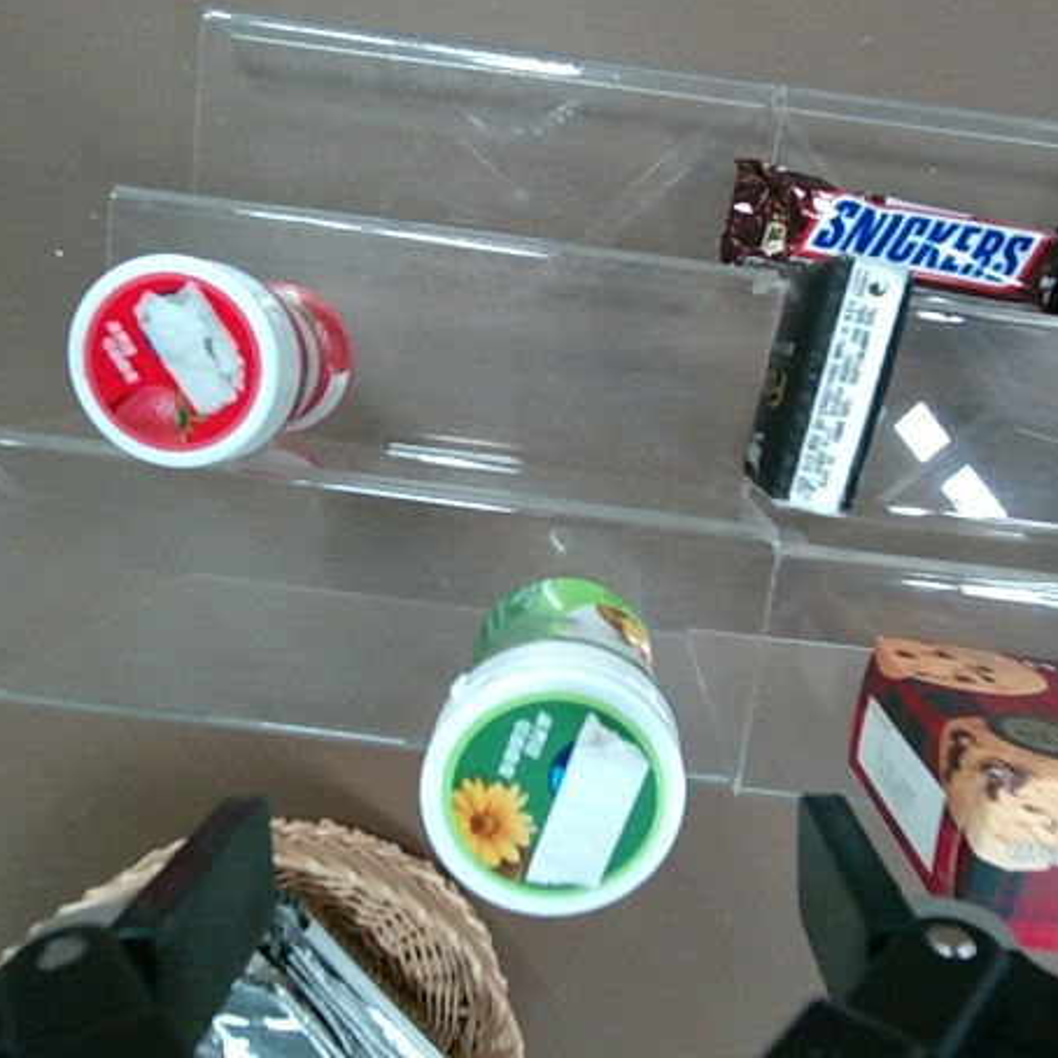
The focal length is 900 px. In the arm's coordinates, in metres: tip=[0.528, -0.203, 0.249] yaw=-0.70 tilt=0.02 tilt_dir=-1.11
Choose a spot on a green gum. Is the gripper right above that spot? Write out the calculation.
Green gum: at (555, 765)
Going straight down, the gripper lands at: (545, 743)
Gap right in the image ≈ 0.002 m
Gap up in the image ≈ -0.004 m
Image right, in the arm's axes = (cos(yaw), sin(yaw)) = (cos(-0.70), sin(-0.70)) = (0.765, -0.644)
Image up, in the arm's axes = (-sin(yaw), cos(yaw)) = (0.644, 0.765)
Move = gap right × image right + gap up × image up = 0.002 × (0.765, -0.644) + (-0.004) × (0.644, 0.765) = (-0.001, -0.004) m
Goal = tip + move = (0.528, -0.203) + (-0.001, -0.004) = (0.527, -0.207) m
Distance to move = √((-0.001)² + (-0.004)²) = 0.004 m
Lined up (within 0.02 m)? 0.004 < 0.02, so yes
